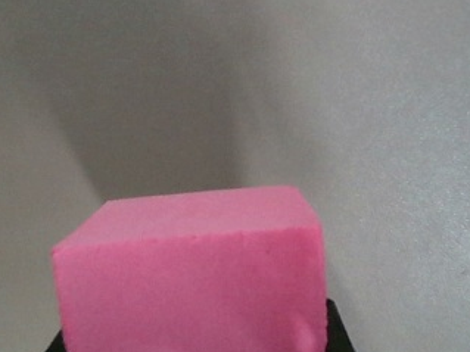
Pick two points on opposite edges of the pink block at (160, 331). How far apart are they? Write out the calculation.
Physical size: about 5.7 cm
Edge pixels: (64, 337), (325, 323)
Size in pixels = sqrt((325 - 64)^2 + (337 - 323)^2) = 261 px
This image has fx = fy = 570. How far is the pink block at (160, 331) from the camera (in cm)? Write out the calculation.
Distance from the camera = focal length * physical size / size in pixels = 570 * 5.7 / 261 = 12.4 cm
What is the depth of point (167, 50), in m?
0.245
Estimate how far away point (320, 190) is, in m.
0.247
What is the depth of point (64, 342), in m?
0.129
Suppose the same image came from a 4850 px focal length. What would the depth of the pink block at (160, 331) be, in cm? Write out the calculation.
Distance from the camera = focal length * physical size / size in pixels = 4850 * 5.7 / 261 = 105.9 cm
